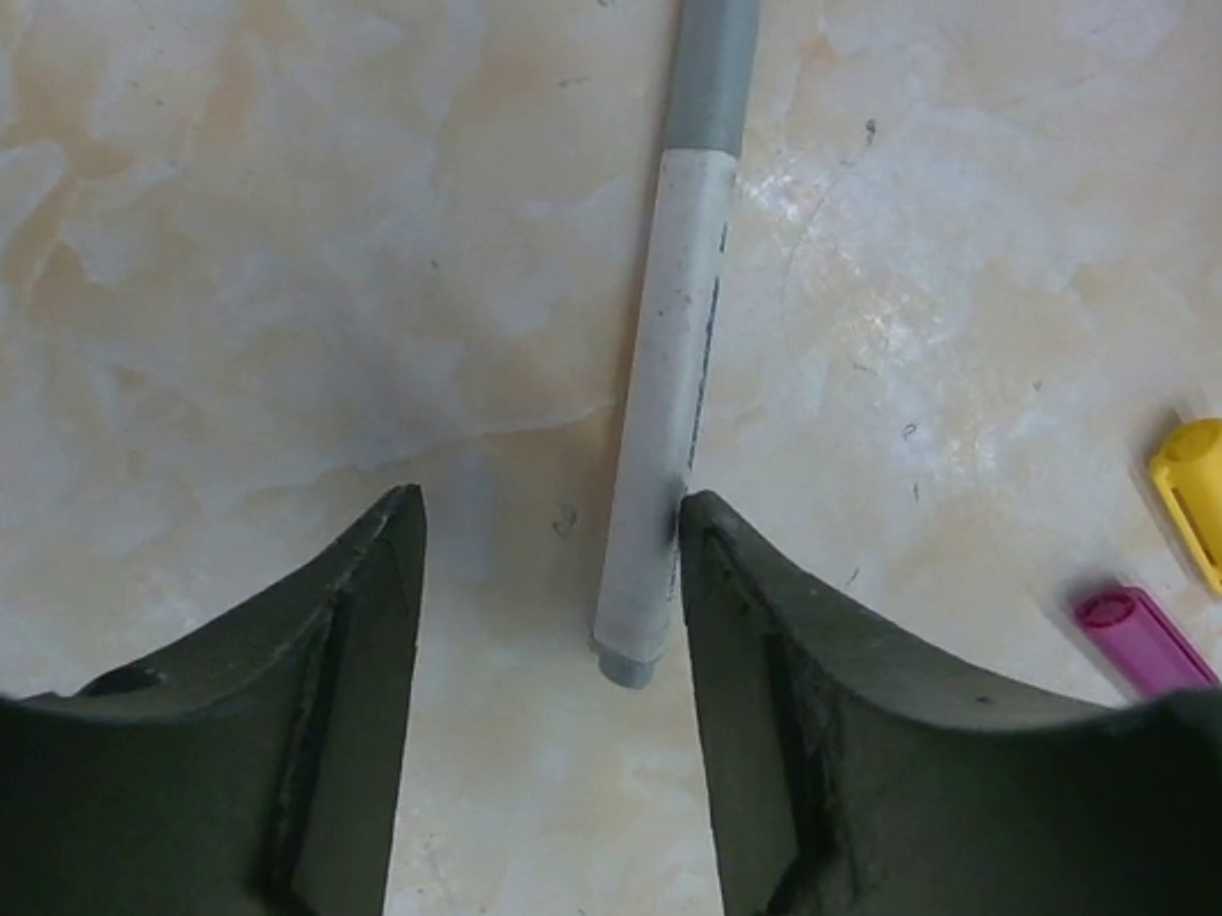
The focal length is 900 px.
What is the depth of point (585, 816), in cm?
17.2
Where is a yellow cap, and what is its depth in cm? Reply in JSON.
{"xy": [1202, 473], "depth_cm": 16.3}
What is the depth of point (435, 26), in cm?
14.3
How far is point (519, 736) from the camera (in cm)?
16.7
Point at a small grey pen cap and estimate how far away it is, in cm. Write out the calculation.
Pixel: (709, 67)
Opposite edges: (677, 47), (752, 57)
Span in the image = sqrt((752 - 677)^2 + (57 - 47)^2) = 76 px
True span: about 1.2 cm
Depth = focal length * true span / span in the image = 900 * 1.2 / 76 = 14.2 cm
